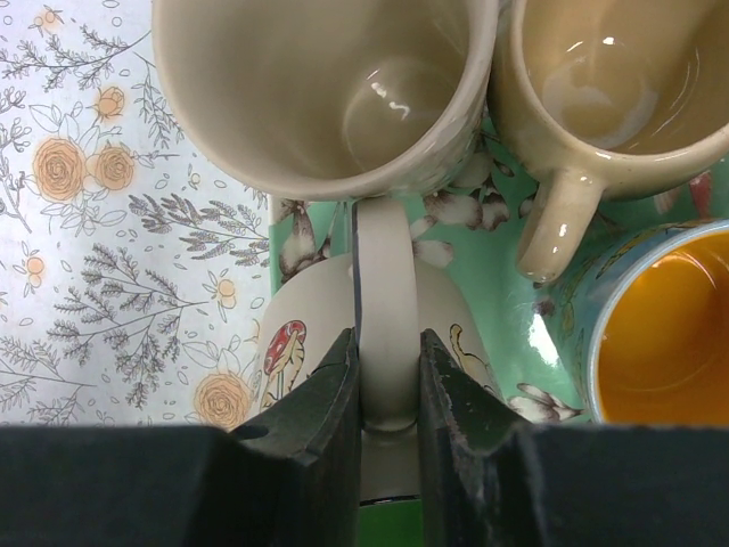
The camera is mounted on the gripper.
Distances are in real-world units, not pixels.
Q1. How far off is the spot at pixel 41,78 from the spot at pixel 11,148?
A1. 5.0 cm

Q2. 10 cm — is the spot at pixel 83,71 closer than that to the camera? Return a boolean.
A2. False

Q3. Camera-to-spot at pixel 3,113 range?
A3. 33.2 cm

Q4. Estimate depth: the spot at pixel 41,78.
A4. 32.2 cm

